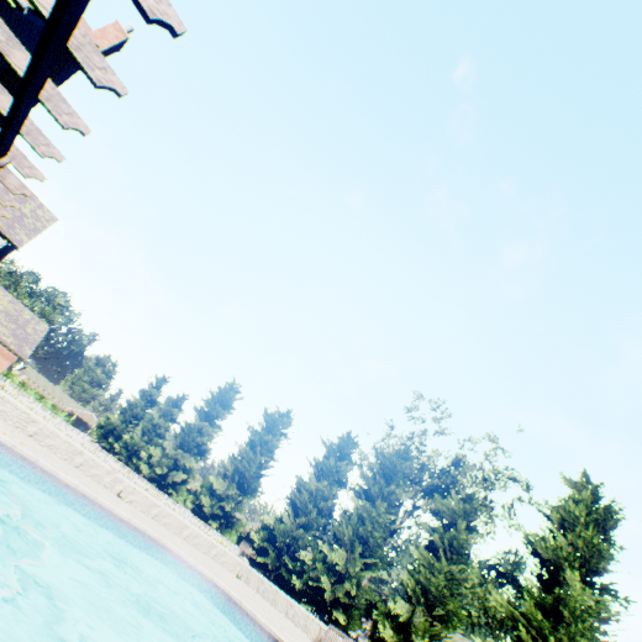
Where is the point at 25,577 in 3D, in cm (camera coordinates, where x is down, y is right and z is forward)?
(756, -876, 1133)

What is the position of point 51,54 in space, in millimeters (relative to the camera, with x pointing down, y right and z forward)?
(-1564, -1593, 2257)

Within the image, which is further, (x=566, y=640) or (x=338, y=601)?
(x=338, y=601)

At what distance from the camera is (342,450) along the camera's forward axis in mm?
30413

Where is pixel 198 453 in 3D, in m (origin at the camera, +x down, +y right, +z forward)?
(13.38, -12.49, 39.34)

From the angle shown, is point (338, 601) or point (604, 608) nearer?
point (604, 608)

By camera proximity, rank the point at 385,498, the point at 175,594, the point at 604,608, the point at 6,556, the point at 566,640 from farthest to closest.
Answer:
1. the point at 385,498
2. the point at 604,608
3. the point at 566,640
4. the point at 175,594
5. the point at 6,556

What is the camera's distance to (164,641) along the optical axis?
14.4 meters

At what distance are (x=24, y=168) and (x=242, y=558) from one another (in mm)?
26303

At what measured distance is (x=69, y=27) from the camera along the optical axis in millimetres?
2084

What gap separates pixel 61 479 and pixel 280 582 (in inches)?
749

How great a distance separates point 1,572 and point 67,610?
2447 millimetres

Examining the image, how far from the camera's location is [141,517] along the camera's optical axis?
1729 centimetres

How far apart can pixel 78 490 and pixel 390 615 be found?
1688 cm

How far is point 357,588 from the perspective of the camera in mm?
22486

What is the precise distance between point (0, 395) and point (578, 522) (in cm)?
2689

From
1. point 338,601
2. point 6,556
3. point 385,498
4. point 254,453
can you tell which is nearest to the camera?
point 6,556

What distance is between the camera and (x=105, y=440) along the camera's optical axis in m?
45.7

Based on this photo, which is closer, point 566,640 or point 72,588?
point 72,588

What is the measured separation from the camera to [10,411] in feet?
51.7

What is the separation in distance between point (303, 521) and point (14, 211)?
1083 inches

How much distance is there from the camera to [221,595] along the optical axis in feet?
49.4

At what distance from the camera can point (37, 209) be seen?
26525 mm
